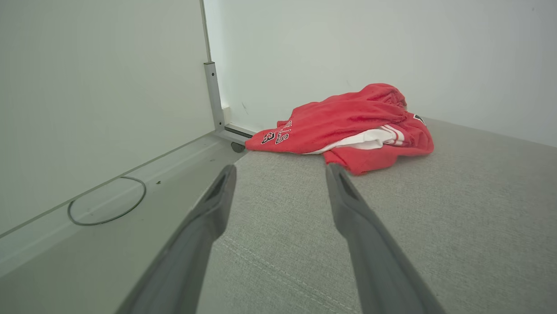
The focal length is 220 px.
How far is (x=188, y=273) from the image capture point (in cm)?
6.1

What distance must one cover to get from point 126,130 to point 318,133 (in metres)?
0.674

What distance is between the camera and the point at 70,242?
1.886 ft

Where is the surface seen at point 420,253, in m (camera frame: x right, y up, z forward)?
(0.143, -0.098, 0.212)

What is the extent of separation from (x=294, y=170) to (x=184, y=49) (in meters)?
0.718

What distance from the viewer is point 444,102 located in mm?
610

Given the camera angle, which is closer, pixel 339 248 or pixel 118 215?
pixel 339 248

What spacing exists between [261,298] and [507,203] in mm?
307

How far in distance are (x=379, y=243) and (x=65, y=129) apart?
0.798 metres

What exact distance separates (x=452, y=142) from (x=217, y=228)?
17.18 inches

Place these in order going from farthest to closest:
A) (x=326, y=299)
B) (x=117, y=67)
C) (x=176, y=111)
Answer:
(x=176, y=111) > (x=117, y=67) > (x=326, y=299)

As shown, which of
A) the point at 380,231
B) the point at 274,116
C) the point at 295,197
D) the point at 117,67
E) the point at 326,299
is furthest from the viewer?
the point at 274,116

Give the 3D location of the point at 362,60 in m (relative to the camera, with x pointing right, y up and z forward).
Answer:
(0.262, 0.300, 0.682)

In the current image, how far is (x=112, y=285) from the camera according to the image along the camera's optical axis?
0.468m

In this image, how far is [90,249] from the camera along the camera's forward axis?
557mm

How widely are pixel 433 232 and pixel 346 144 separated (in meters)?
0.151

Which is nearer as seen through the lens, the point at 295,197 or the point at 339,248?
the point at 339,248

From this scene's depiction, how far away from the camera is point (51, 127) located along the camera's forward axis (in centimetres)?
54.2

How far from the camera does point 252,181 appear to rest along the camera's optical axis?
1.048ft

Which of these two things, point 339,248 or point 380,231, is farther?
point 339,248

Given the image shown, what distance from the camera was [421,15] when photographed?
564 mm

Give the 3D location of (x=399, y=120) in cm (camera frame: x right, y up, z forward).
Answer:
(19.7, 6.0, 35.4)

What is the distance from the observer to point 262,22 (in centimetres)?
80.0
